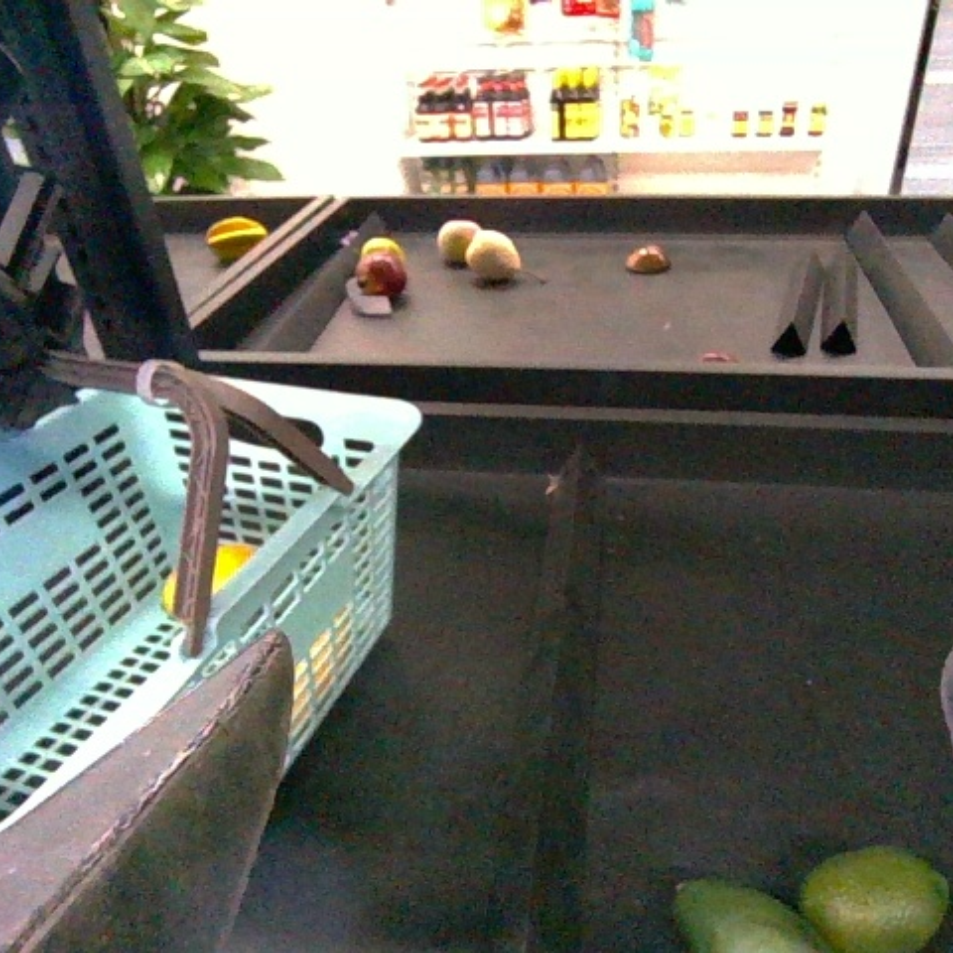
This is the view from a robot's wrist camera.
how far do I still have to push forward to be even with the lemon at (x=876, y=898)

17.6 centimetres

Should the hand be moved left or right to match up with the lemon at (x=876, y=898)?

right

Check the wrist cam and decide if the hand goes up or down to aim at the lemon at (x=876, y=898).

down

